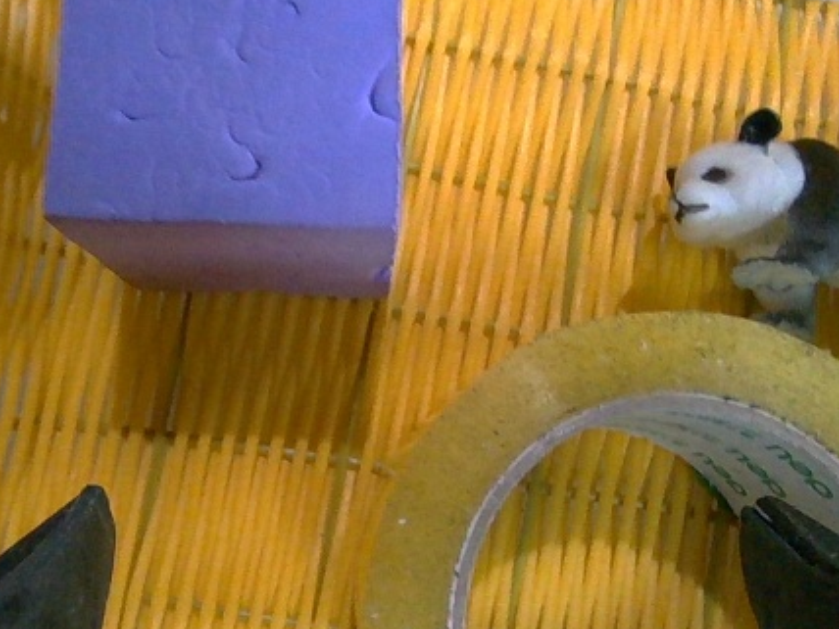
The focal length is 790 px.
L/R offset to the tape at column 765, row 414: 6 centimetres right.
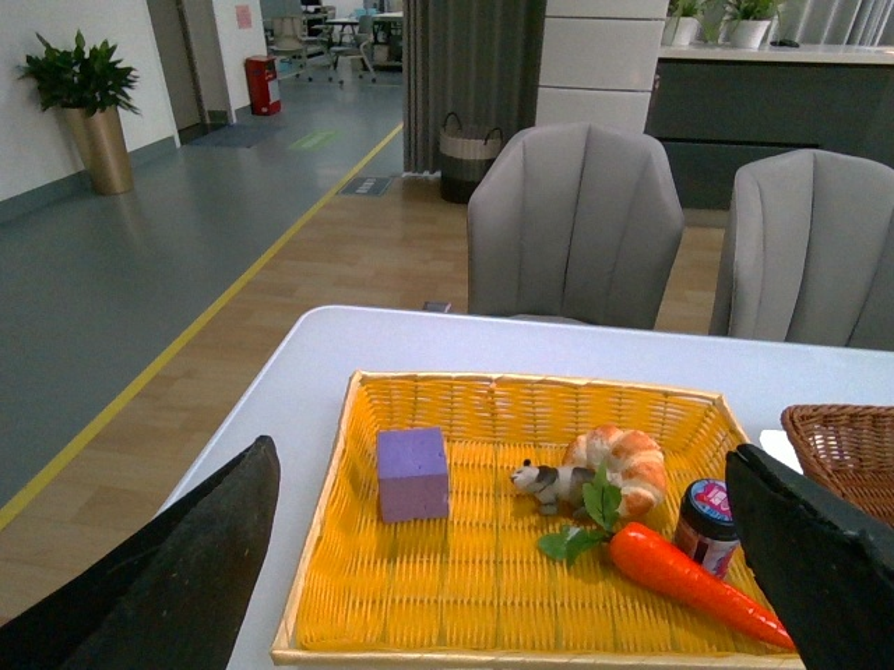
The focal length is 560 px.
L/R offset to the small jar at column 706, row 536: 18 centimetres right.
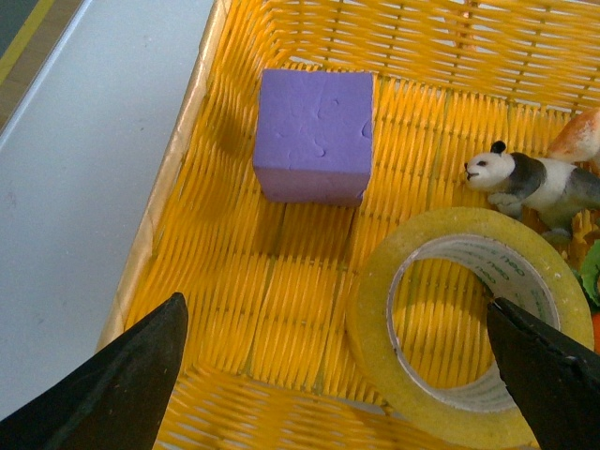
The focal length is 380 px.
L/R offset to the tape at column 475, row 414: 7 centimetres right.
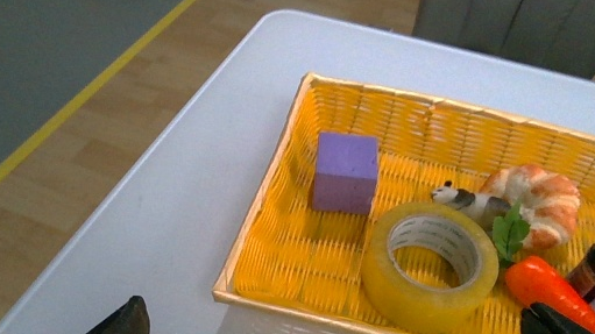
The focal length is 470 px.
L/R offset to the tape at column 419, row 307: 10 centimetres right.
